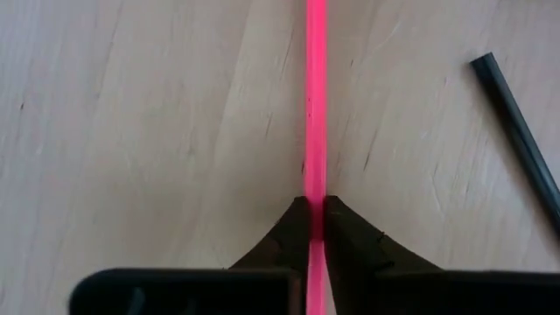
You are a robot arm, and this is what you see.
Please tell me the depth of the tabletop at 157,131 as seen from the camera. (Unit: centimeters) Depth: 10.5 cm.
Please tell me the depth of the pink pencil at 316,96 as seen from the camera. (Unit: centimeters) Depth: 10.2 cm.
Please tell me the depth of pixel 456,131 as seen from the camera. (Unit: centimeters) Depth: 10.3 cm.
Please tell me the depth of pixel 90,22 as seen from the camera. (Unit: centimeters) Depth: 10.1 cm.
Please tell me the depth of pixel 26,101 as seen from the camera. (Unit: centimeters) Depth: 10.3 cm.
Please tell me the depth of pixel 71,173 as seen from the camera. (Unit: centimeters) Depth: 10.5 cm.
